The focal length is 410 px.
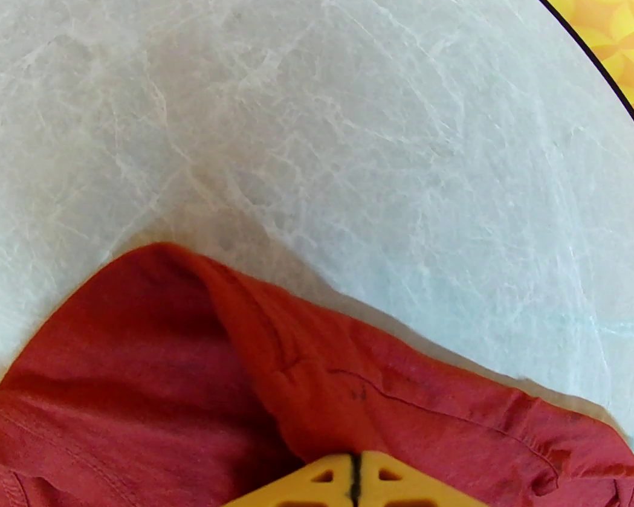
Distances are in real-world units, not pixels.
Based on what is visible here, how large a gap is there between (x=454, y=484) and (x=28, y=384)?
0.197 metres

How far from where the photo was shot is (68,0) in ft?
0.362

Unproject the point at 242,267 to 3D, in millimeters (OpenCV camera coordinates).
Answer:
(-26, 5, 141)

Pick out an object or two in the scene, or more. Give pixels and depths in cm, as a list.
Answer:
- shirt [320,372]: 13.5 cm

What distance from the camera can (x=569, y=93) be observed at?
220mm

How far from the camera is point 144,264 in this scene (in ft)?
0.407

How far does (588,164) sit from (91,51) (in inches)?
11.59

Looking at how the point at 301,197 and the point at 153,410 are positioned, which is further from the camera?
the point at 301,197

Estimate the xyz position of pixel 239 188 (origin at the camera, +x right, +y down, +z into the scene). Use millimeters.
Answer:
(-27, -23, 140)

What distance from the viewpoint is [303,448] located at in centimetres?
11.6

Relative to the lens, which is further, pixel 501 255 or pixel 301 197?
pixel 501 255

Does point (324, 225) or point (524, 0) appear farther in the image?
point (524, 0)

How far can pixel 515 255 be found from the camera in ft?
0.634

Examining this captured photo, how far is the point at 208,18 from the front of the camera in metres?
0.134

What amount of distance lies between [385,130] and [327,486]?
0.137 m

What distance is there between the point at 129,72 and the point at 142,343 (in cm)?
9.6

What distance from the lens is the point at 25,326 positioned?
11.0 cm

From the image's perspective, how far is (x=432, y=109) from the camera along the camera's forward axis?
17.3 centimetres
